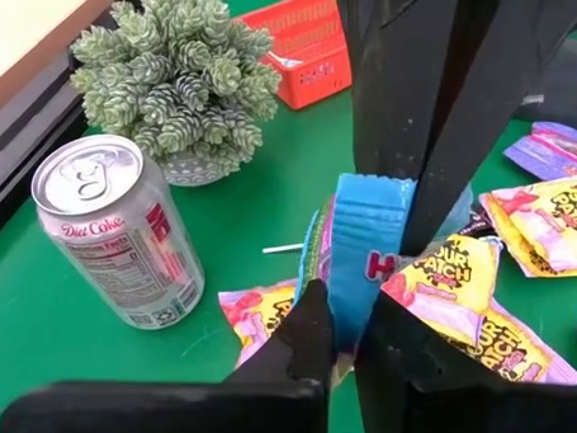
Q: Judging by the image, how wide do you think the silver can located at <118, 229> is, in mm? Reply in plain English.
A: Measured across, the silver can located at <118, 229> comes to 62 millimetres.
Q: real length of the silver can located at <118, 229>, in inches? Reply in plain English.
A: The maximum extent of the silver can located at <118, 229> is roughly 5.0 inches.
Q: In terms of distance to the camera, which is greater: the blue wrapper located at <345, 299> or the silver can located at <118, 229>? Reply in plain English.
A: Between the blue wrapper located at <345, 299> and the silver can located at <118, 229>, the more distant from the lens is the silver can.
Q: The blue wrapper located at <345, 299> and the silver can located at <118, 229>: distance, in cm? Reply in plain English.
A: The silver can located at <118, 229> lies at a distance from the blue wrapper located at <345, 299> of about 14.6 centimetres.
